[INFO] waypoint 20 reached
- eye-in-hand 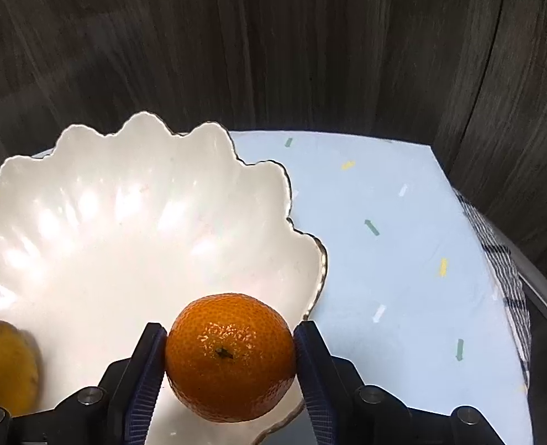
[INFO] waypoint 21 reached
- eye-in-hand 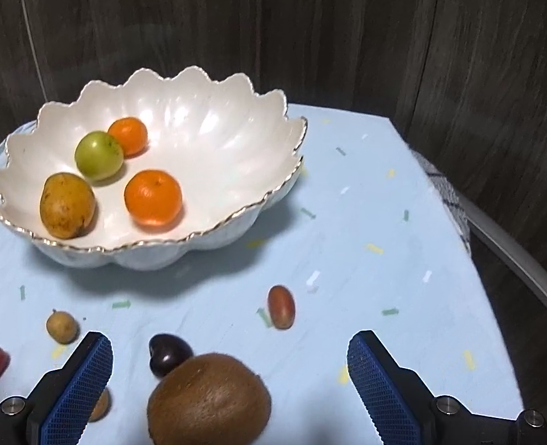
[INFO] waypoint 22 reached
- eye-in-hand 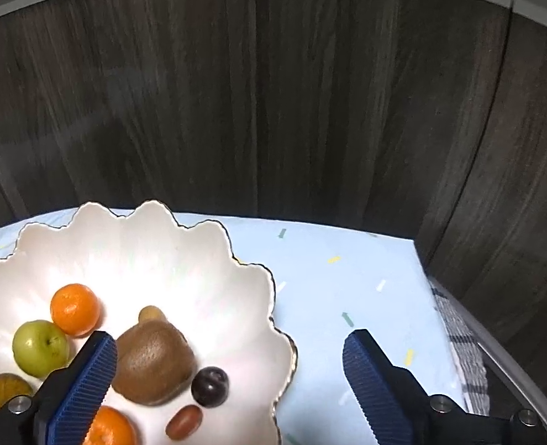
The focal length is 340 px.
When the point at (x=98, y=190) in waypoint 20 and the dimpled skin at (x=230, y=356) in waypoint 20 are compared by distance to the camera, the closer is the dimpled skin at (x=230, y=356) in waypoint 20.
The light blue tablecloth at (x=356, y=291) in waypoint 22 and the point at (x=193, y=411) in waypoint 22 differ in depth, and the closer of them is the point at (x=193, y=411) in waypoint 22.
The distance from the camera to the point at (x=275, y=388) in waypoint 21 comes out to 19 centimetres.
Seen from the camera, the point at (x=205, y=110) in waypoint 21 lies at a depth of 37 centimetres.
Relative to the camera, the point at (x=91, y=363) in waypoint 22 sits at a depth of 8 centimetres.
